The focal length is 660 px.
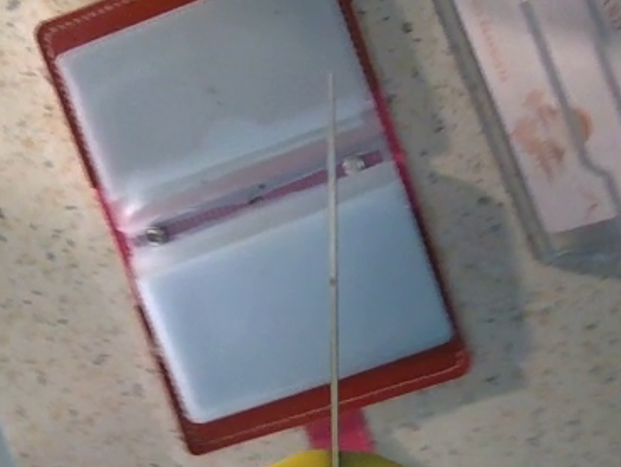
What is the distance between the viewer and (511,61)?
200mm

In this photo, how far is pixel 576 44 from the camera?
0.594 feet

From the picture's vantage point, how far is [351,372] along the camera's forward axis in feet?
0.720

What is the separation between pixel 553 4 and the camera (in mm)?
183

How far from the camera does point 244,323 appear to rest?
221 millimetres

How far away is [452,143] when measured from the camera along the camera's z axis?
21.8 centimetres

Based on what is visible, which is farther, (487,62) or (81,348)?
(81,348)

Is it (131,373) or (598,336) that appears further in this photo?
(131,373)

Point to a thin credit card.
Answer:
[333,269]

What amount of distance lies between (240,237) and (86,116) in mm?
66

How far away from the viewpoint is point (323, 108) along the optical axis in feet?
0.696

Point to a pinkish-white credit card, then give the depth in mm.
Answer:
(594, 84), 181 mm

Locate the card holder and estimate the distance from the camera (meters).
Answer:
[242,183], 0.217 meters

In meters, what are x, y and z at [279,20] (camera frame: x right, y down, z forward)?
(-0.010, -0.068, 0.212)

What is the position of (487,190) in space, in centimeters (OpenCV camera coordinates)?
(5.9, -1.4, 21.8)

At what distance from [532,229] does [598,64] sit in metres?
0.059

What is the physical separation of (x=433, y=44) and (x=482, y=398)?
0.121 meters

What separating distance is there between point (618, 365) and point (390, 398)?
77 millimetres

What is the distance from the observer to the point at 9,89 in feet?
0.770
